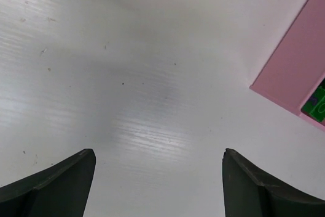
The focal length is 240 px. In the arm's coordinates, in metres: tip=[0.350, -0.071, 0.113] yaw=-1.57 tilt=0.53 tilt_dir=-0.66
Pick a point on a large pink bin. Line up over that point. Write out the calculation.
Large pink bin: at (295, 59)
Where the gripper would land: (118, 100)
Offset right in the image ≈ 0.172 m
Offset up in the image ≈ 0.037 m
Image right, in the arm's axes = (cos(yaw), sin(yaw)) = (cos(-1.57), sin(-1.57)) = (0.001, -1.000)
Image up, in the arm's axes = (-sin(yaw), cos(yaw)) = (1.000, 0.001)
Move = offset right × image right + offset up × image up = 0.172 × (0.001, -1.000) + 0.037 × (1.000, 0.001) = (0.037, -0.172) m
Goal = tip + move = (0.350, -0.071) + (0.037, -0.172) = (0.387, -0.243) m
Length of the move = √(0.037² + (-0.172)²) = 0.176 m
Already lined up (within 0.02 m)? 0.176 ≥ 0.02, so no
